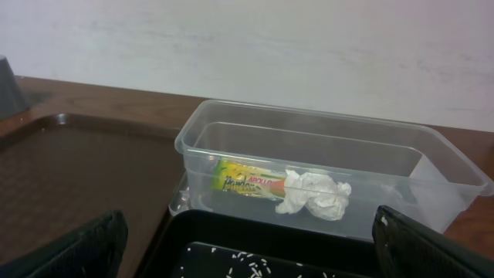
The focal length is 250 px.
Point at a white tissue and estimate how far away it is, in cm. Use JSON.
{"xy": [312, 191], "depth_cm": 26.0}
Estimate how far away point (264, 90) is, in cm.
60.2
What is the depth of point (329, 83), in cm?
57.7
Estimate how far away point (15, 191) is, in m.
0.309
